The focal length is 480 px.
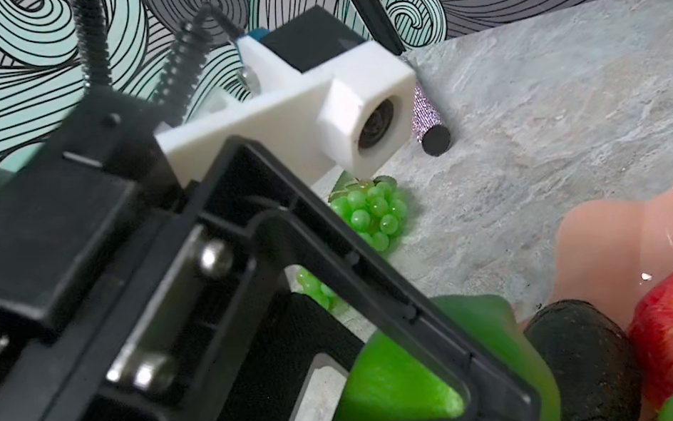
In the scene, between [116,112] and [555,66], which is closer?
[116,112]

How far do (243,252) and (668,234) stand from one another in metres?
0.261

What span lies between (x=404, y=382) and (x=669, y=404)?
132 mm

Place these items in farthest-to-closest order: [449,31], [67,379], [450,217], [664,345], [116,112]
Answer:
[449,31]
[450,217]
[664,345]
[116,112]
[67,379]

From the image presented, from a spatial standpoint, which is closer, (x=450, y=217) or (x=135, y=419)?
(x=135, y=419)

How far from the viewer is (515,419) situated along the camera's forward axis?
0.085 metres

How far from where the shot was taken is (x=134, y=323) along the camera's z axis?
82 mm

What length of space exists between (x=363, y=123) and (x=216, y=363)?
0.084 meters

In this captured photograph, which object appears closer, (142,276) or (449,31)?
(142,276)

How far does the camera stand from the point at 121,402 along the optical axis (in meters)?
0.078

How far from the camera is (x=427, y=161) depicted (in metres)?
0.558

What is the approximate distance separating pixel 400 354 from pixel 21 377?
0.064 m

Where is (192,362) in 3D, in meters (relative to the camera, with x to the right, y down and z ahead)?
(-0.024, 0.026, 0.090)

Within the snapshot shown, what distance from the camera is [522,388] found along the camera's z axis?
0.086 meters

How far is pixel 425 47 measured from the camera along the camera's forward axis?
2.633ft

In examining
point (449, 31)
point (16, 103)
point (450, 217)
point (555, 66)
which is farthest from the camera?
point (449, 31)

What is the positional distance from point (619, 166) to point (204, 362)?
0.381m

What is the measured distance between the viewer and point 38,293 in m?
0.082

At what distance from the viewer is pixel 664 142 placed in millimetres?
352

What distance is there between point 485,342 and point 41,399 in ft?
0.258

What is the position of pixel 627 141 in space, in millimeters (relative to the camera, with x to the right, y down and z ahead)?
(249, -55, 379)

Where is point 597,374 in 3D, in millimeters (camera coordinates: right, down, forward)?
(108, 63, 177)

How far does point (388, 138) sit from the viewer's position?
0.538 ft
